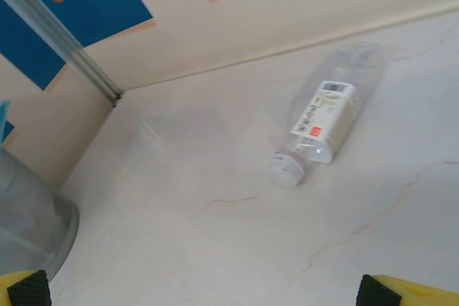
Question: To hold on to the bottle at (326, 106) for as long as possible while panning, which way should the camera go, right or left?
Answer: right

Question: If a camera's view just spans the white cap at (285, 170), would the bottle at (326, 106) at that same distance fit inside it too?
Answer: no

